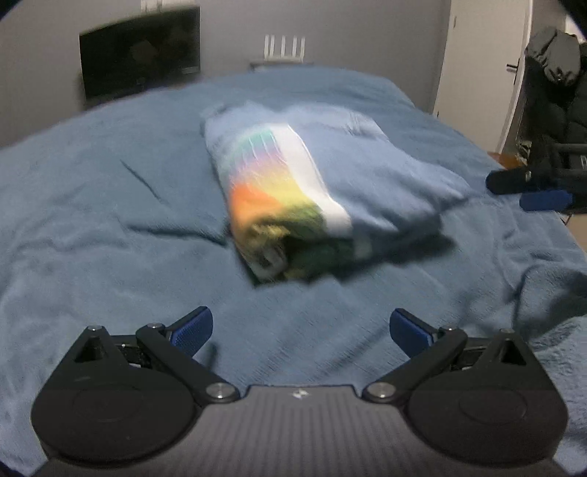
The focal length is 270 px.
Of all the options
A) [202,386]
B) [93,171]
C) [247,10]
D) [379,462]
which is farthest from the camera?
[247,10]

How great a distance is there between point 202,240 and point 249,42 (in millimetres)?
1718

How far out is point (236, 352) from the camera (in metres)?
0.16

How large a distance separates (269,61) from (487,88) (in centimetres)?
168.3

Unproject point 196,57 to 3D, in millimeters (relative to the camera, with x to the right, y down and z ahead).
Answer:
(-598, -1088, 1252)

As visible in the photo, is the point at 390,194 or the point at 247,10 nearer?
the point at 390,194

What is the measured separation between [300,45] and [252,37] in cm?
33.5

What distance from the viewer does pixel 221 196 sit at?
321 millimetres

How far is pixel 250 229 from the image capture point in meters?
0.22

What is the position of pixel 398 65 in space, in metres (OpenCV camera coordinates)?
(0.843, -1.490, 1.838)

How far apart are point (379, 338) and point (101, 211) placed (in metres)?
0.35

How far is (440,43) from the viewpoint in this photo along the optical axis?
176.3 centimetres

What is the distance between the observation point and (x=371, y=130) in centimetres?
36.7

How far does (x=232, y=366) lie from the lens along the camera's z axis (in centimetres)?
15.5

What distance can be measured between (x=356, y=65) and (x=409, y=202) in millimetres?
2028

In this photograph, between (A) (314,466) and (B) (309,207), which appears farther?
(B) (309,207)

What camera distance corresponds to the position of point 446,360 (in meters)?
0.07

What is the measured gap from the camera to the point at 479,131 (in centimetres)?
176.9

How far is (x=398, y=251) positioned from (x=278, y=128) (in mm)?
195

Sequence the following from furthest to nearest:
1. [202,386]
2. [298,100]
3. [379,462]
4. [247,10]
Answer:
[247,10], [298,100], [202,386], [379,462]

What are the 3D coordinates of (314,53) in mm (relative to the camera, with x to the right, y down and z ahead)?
(112, -1326, 1590)

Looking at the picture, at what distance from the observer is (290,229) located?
0.755 feet

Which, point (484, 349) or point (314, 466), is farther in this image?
point (484, 349)
